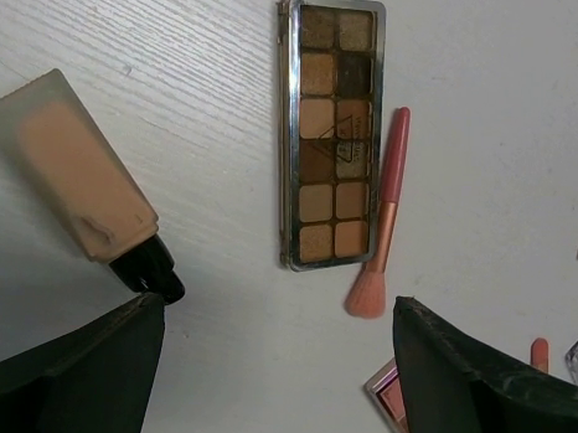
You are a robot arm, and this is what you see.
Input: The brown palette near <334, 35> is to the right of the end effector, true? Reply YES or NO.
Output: YES
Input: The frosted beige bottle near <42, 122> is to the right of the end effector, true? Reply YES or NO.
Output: NO
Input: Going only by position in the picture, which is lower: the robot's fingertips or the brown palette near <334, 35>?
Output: the robot's fingertips
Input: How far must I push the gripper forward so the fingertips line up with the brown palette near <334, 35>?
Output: 14.5 cm
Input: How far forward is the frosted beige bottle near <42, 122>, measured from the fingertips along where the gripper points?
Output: 5.8 cm
